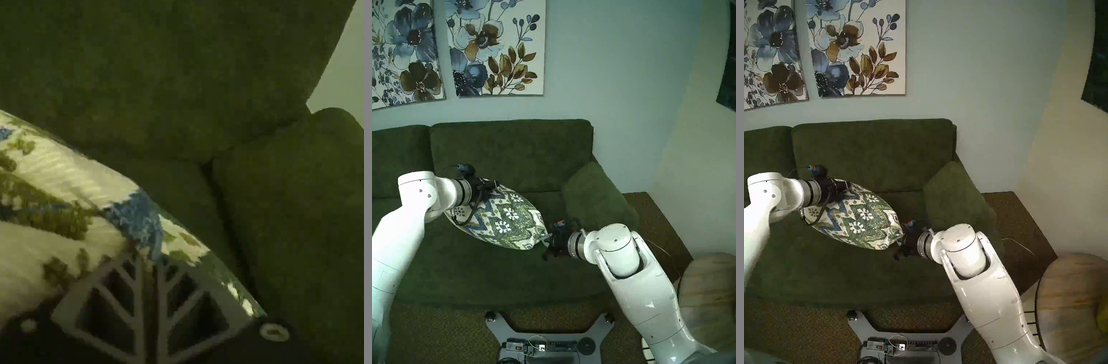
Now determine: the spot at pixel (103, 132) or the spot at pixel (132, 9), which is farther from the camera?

The spot at pixel (103, 132)

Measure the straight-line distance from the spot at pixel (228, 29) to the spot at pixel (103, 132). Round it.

Roughly 10 inches

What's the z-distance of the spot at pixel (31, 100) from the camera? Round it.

Roughly 20 inches

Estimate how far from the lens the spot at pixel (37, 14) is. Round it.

Roughly 17 inches

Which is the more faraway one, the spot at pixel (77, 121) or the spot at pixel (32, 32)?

The spot at pixel (77, 121)

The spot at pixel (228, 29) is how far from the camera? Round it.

Roughly 22 inches

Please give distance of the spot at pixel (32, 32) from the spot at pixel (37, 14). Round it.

Roughly 1 inch

